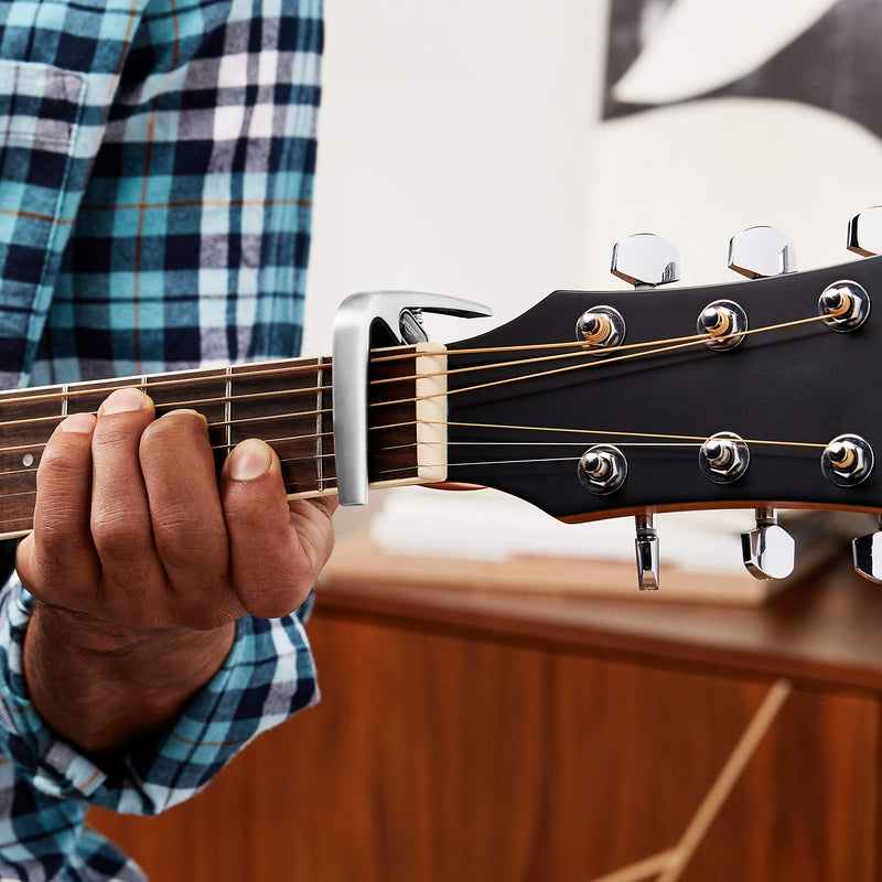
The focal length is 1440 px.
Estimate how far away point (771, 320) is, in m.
0.443
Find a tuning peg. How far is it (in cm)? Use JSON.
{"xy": [646, 552], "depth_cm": 46.2}
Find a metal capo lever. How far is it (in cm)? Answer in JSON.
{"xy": [356, 368], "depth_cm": 47.7}
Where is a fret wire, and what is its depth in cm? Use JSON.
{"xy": [319, 422], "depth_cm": 50.1}
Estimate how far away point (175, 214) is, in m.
0.673
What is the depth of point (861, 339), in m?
0.429
